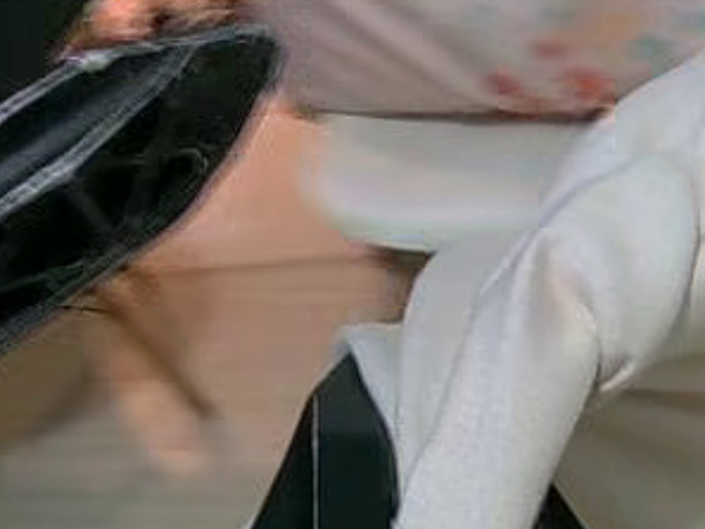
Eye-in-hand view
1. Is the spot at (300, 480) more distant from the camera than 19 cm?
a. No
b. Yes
a
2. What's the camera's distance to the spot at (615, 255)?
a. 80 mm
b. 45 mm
a
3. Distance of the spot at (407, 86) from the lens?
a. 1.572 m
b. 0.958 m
b
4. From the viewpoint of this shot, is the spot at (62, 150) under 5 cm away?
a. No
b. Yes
a
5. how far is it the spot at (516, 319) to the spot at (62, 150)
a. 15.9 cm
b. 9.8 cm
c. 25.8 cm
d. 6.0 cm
d
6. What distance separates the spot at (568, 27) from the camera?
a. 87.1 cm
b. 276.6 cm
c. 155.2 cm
a
